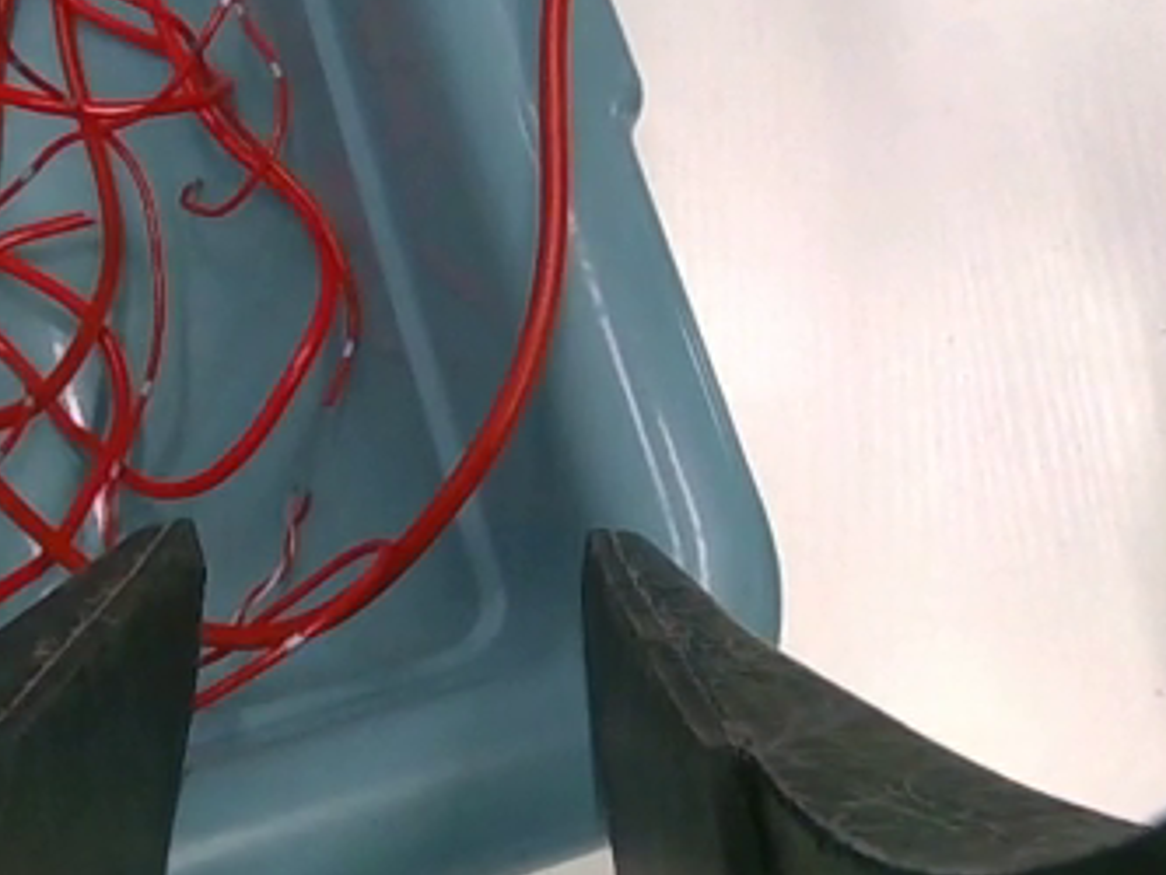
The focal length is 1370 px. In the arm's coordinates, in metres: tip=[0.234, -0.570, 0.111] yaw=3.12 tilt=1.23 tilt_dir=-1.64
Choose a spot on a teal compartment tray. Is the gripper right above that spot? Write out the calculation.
Teal compartment tray: pixel (407, 768)
Spot straight below the gripper: (370, 610)
Error right in the image: about 0.001 m
Error up in the image: about -0.023 m
Image right, in the arm's axes = (cos(yaw), sin(yaw)) = (cos(3.12), sin(3.12)) = (-1.000, 0.022)
Image up, in the arm's axes = (-sin(yaw), cos(yaw)) = (-0.022, -1.000)
Move = error right * image right + error up * image up = 0.001 * (-1.000, 0.022) + (-0.023) * (-0.022, -1.000) = (0.000, 0.023) m
Goal = tip + move = (0.234, -0.570) + (0.000, 0.023) = (0.234, -0.547) m
Distance to move = sqrt(0.000^2 + 0.023^2) = 0.023 m
Lined up (within 0.02 m)? 0.023 >= 0.02, so no
